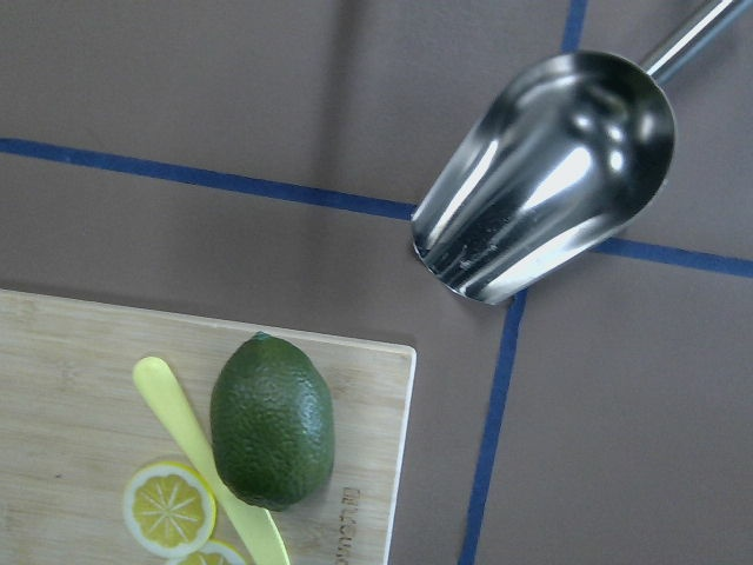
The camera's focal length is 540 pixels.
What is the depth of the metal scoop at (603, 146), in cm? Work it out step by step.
Actual size ≈ 9.3 cm
Edge pixels: (523, 73), (655, 194)
Size in the image = √((655 - 523)² + (194 - 73)²) = 179 px
Depth = focal length · actual size / size in the image = 540 · 9.3 / 179 = 28.1 cm
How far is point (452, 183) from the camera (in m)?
0.304
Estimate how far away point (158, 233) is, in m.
0.338
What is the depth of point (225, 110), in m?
0.332
